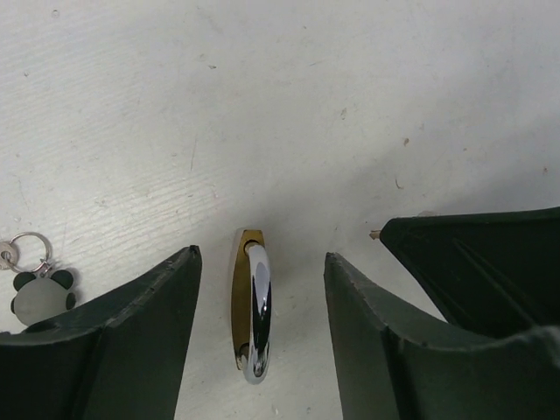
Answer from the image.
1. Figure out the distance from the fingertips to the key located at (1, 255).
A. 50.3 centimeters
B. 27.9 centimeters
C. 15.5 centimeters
C
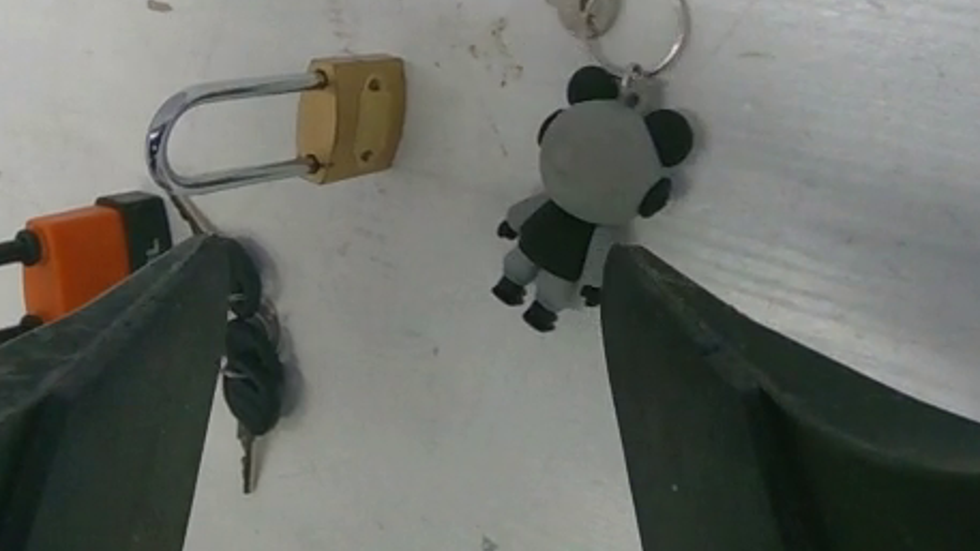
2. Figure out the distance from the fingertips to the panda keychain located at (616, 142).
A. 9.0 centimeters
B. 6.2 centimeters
B
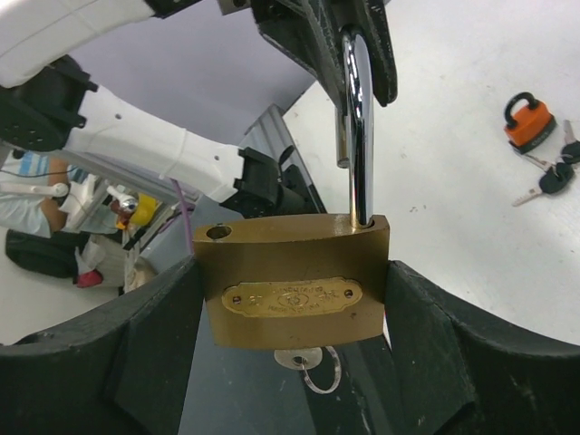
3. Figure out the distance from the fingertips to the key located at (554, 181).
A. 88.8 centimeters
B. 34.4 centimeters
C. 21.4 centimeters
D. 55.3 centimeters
B
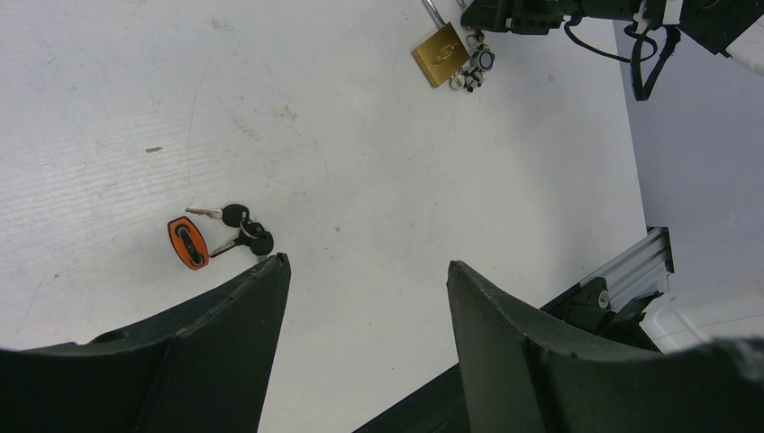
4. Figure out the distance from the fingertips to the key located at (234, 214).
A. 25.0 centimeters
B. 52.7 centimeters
A
